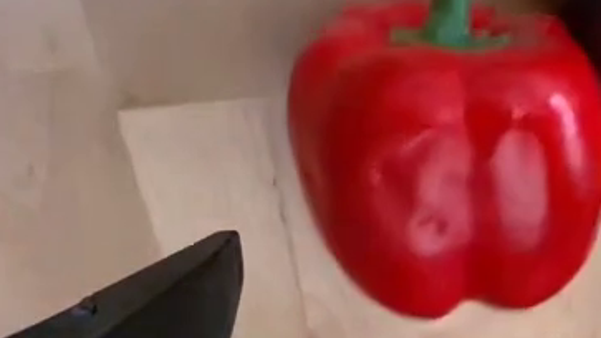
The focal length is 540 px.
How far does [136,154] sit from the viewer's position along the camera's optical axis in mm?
183

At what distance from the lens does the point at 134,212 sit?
19.3cm

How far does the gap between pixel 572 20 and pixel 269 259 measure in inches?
5.05

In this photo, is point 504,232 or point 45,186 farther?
point 45,186

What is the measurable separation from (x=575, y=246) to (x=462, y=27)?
0.181ft

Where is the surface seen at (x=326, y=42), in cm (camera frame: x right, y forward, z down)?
(0.6, 12.4, -2.9)

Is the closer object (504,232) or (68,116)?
(504,232)

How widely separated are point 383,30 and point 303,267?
0.106 metres

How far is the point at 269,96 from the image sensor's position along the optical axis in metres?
0.173

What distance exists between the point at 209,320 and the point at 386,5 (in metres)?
0.086

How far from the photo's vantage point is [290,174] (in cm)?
18.5

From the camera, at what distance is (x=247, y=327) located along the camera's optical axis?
0.214m

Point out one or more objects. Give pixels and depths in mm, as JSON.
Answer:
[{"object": "red pepper", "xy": [446, 156], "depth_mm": 106}]

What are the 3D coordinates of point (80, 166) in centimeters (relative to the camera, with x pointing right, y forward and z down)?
(-7.0, 18.5, -0.1)

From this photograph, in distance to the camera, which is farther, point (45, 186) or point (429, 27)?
point (45, 186)

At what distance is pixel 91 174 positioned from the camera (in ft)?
0.613

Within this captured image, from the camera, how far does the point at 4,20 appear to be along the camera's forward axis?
166 mm

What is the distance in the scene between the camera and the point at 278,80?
0.171 m
